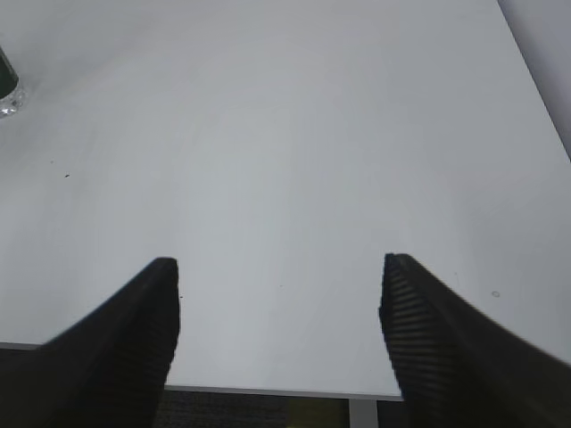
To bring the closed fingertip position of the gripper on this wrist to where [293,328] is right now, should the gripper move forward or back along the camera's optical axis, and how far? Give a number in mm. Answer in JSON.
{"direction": "forward", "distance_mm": 224}

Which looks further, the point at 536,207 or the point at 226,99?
the point at 226,99

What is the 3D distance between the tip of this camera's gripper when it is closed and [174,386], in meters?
0.241

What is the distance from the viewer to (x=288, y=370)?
32.7cm

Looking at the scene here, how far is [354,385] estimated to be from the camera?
0.322 m

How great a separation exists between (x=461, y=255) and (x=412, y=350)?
1.039ft

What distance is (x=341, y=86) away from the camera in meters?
0.518

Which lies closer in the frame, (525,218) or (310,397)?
(310,397)

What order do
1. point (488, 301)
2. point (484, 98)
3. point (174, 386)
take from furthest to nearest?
point (484, 98)
point (488, 301)
point (174, 386)

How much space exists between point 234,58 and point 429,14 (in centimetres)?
28.4

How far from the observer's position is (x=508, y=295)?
1.206 feet

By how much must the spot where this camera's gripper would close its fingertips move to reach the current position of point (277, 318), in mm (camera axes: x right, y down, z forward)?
(-7, 71, 228)

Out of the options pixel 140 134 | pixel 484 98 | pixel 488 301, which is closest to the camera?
pixel 488 301

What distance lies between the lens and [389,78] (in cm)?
53.0

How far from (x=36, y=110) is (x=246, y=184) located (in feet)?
0.830

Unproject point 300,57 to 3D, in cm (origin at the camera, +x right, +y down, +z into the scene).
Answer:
(1.6, -17.6, 54.9)

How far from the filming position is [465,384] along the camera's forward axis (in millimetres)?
72

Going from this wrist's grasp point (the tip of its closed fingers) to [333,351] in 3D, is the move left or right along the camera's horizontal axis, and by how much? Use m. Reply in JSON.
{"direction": "right", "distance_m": 0.036}

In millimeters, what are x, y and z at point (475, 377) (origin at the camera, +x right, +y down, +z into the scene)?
(29, 28, 68)

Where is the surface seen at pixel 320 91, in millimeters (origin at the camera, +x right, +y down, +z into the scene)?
(39, -125, 513)

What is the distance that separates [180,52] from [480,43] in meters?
0.386

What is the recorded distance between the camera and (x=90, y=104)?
488 mm

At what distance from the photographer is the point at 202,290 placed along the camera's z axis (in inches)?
14.25

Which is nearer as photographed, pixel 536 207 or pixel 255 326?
pixel 255 326

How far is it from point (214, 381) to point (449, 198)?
0.270 meters

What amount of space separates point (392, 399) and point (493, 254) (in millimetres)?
161

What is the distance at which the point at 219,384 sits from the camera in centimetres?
32.0
